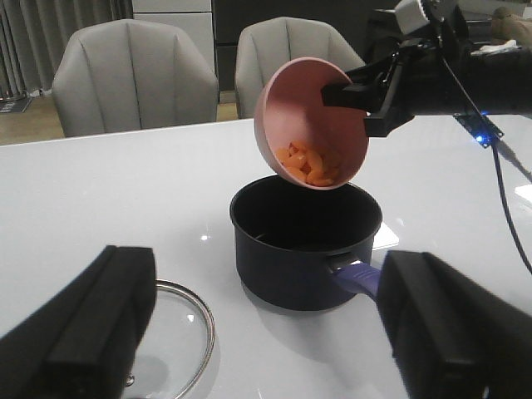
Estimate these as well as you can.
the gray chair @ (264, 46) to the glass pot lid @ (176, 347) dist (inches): 45.0
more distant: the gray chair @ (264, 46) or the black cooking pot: gray chair
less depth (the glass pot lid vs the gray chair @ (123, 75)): glass pot lid
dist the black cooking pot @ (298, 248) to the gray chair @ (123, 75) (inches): 39.2
